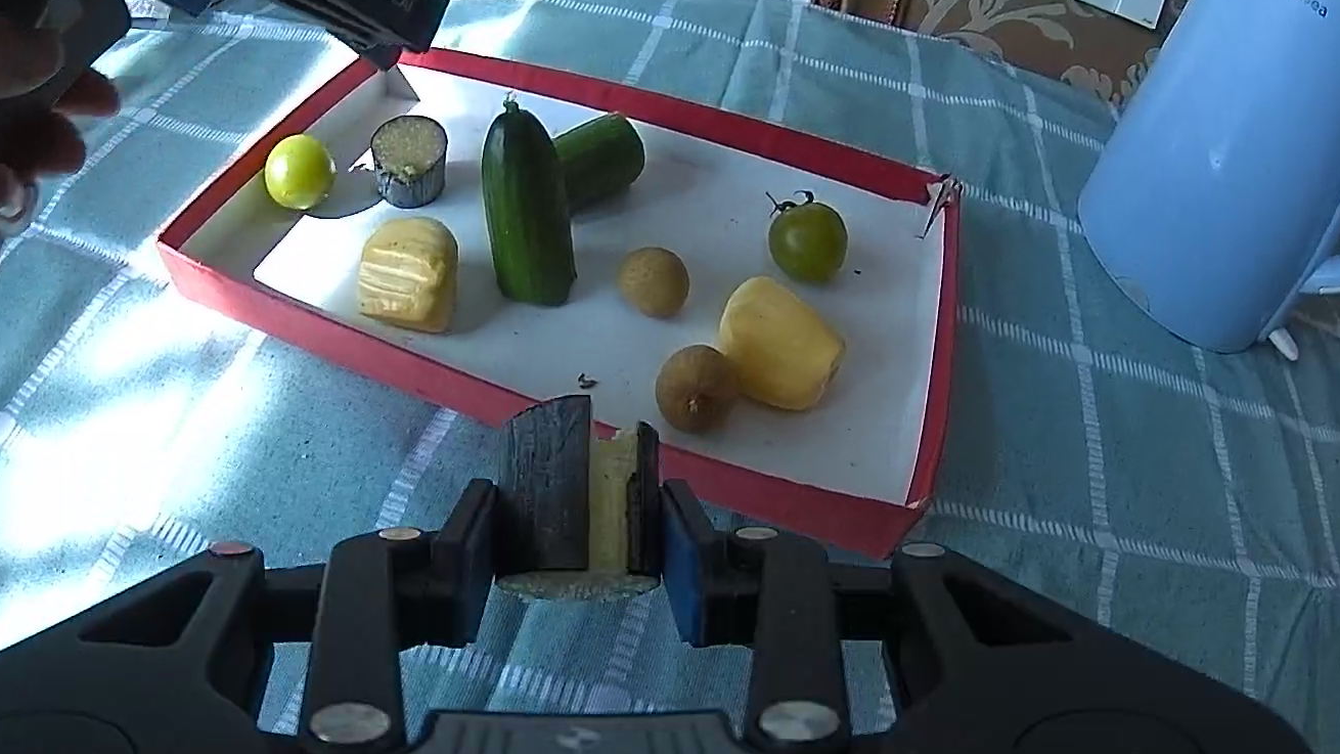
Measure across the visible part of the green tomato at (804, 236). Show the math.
True span ≈ 3.5 cm
Opposite edges: (769, 227), (846, 247)
Apparent span = √((846 − 769)² + (247 − 227)²) = 80 px
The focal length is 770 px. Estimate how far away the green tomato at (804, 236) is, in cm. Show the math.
Depth = focal length × true span / apparent span = 770 × 3.5 / 80 = 33.7 cm
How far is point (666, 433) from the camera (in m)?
0.275
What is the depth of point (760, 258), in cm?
33.5
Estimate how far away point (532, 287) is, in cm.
30.6
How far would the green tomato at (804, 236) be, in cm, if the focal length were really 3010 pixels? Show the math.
Depth = focal length × true span / apparent span = 3010 × 3.5 / 80 = 131.7 cm
